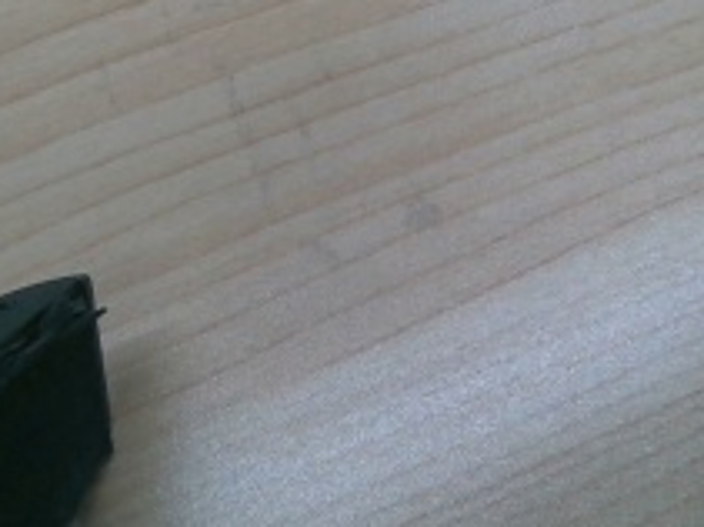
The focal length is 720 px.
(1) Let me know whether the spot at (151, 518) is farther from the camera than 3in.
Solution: yep
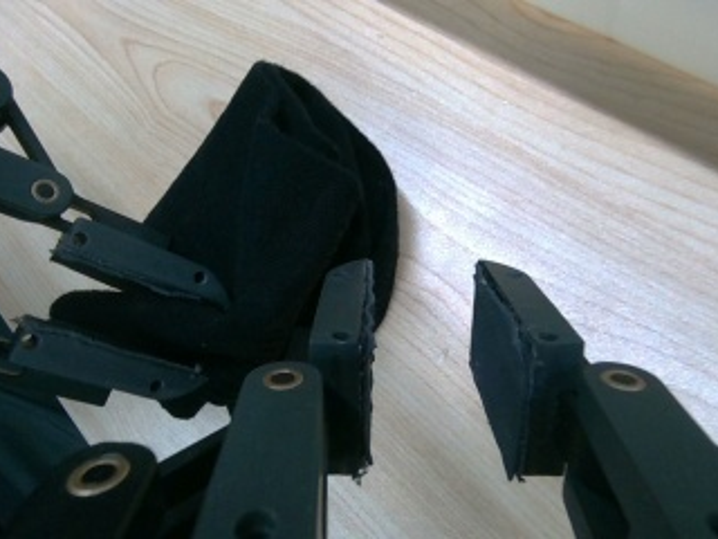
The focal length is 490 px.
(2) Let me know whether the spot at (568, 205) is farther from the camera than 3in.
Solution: yep
